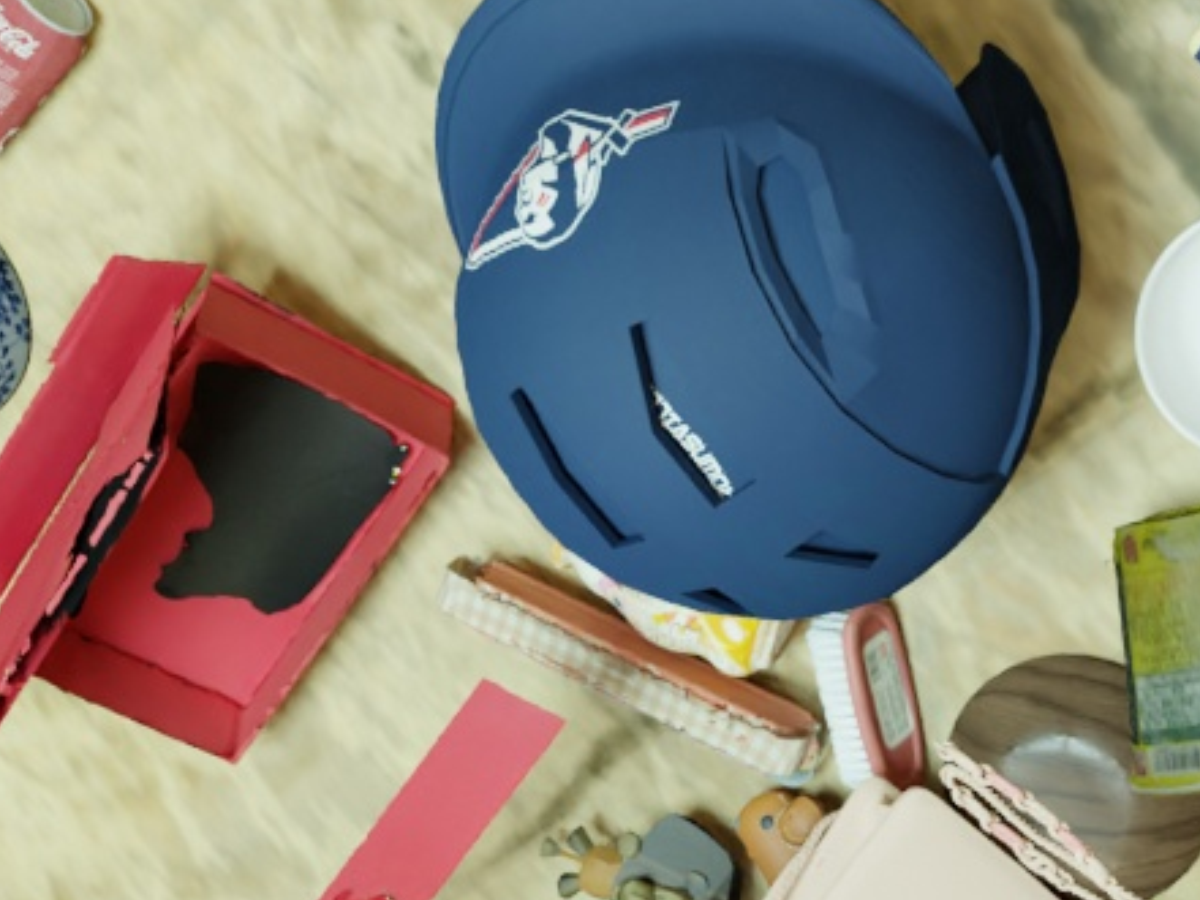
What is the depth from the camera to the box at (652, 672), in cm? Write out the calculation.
Edges: (447, 569), (821, 759)
Physical span across the line of sight ≈ 18.7 cm
Span in the image = √((821 − 447)² + (759 − 569)²) = 419 px
Focal length ≈ 2500 px
Depth = focal length × physical span ÷ span in the image = 2500 × 18.7 ÷ 419 = 111.6 cm
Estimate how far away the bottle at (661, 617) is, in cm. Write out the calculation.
Edges: (557, 561), (790, 639)
Physical span across the line of sight ≈ 10.7 cm
Span in the image = √((790 − 557)² + (639 − 561)²) = 246 px
Depth = focal length × physical span ÷ span in the image = 2500 × 10.7 ÷ 246 = 108.7 cm
